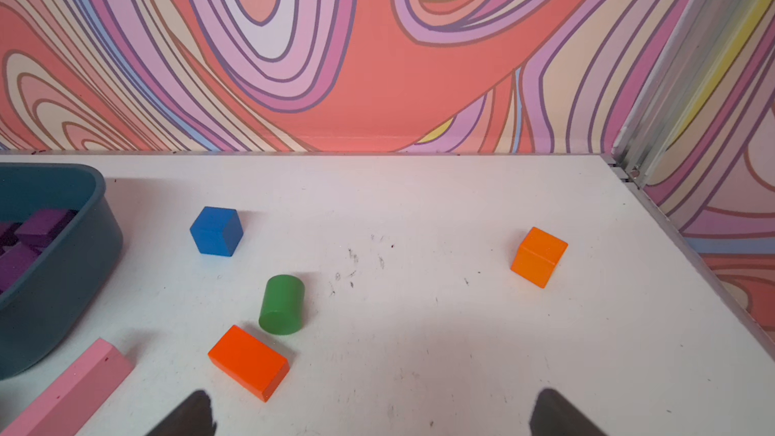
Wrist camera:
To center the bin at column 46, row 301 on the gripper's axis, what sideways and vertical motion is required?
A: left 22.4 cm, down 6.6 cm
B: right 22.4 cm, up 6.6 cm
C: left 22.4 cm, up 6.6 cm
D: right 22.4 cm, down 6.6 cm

A

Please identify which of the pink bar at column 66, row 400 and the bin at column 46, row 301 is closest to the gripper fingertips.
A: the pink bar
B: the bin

A

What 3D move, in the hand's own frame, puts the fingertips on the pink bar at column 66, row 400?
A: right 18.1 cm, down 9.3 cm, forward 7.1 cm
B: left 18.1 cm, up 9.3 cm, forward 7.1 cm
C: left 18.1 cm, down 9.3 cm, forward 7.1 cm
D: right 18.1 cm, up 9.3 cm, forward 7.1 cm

C

